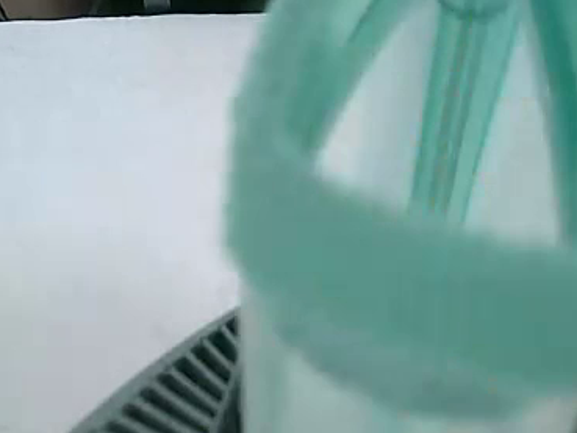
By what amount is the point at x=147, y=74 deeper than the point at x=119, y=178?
Approx. 0.069 m
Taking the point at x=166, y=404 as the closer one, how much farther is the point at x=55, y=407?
Approx. 0.181 m
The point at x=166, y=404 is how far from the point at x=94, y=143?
Approx. 0.316 m
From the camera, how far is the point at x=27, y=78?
Approx. 0.442 m
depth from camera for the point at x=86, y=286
Approx. 0.321 m
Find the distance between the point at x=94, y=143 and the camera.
Approx. 0.393 m
